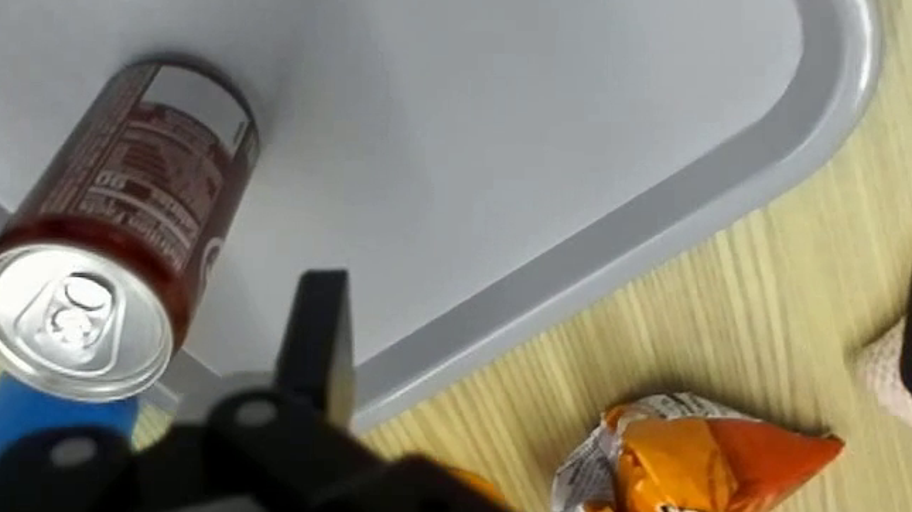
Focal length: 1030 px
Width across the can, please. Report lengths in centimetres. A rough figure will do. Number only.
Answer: 5
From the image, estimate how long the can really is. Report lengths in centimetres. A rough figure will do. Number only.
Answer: 11
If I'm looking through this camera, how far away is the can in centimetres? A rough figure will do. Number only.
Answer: 26
